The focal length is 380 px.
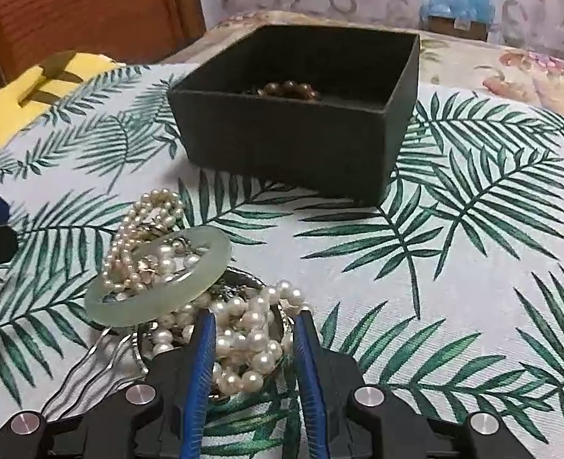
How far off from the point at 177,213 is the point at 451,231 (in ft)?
0.488

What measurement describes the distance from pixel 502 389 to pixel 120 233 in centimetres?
19.9

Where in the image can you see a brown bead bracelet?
[291, 89]

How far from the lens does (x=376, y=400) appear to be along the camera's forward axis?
0.243ft

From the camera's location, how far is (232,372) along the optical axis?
0.131 m

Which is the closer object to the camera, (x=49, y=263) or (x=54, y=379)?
(x=54, y=379)

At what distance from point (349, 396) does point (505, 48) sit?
1.396m

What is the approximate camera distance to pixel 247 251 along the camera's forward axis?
191 mm

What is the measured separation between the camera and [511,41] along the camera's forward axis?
1.555 metres

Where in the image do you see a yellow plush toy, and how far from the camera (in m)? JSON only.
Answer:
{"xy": [40, 83], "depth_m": 0.596}

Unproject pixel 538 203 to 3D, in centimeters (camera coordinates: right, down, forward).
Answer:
(15.2, -1.5, 18.9)

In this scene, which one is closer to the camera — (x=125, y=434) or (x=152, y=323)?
(x=125, y=434)

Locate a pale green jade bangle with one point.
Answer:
[159,289]

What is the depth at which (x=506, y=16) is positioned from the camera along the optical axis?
1.484 meters

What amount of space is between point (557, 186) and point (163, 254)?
23.3 cm

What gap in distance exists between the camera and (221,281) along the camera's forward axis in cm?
15.9

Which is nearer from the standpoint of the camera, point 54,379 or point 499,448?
point 499,448

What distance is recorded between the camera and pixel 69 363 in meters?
0.153

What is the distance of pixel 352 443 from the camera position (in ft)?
0.217

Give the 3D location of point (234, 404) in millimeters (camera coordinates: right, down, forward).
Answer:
(-18, 68, 136)
